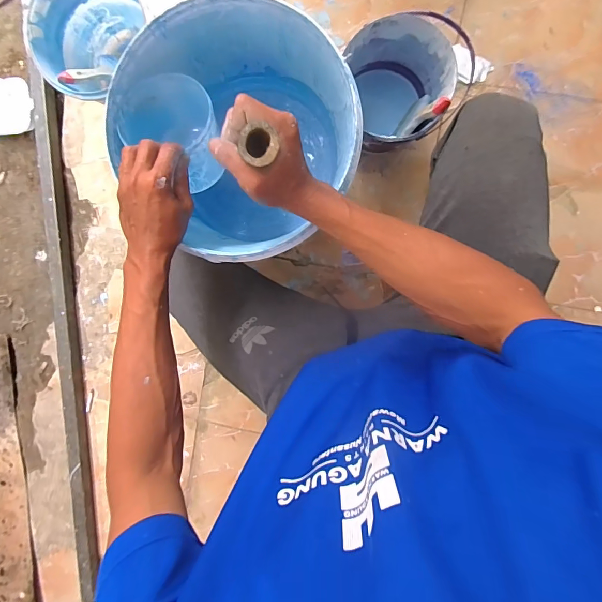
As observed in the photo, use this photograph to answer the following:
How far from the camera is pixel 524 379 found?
0.30 metres

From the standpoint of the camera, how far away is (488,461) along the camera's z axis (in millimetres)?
253

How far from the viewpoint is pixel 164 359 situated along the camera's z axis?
16.71 inches

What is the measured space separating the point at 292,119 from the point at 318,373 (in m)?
0.31

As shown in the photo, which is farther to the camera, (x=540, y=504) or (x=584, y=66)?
(x=584, y=66)

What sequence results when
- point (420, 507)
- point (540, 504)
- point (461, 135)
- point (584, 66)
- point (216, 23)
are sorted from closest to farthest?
point (540, 504)
point (420, 507)
point (216, 23)
point (461, 135)
point (584, 66)

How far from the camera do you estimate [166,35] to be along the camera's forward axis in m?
0.43

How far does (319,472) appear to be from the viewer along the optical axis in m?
0.34

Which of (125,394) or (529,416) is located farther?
(125,394)

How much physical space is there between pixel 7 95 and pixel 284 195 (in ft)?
2.68

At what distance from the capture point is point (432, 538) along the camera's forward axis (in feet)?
0.74

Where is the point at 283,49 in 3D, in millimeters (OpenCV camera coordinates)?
(-27, -358, 504)

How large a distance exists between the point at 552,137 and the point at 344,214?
0.65 metres

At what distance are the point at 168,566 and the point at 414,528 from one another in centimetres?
19.9

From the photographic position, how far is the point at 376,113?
2.949 ft

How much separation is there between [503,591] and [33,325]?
1.02 m

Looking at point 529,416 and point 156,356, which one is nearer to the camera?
point 529,416

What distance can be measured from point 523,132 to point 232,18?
40.0 centimetres

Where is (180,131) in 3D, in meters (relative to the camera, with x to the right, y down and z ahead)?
(-0.183, -0.257, 0.534)

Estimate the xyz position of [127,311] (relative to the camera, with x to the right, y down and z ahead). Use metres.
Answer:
(-0.198, 0.010, 0.418)

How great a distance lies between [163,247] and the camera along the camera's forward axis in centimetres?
41.6

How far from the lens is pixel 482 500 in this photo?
0.761 ft

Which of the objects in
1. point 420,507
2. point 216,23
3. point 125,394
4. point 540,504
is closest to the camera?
point 540,504
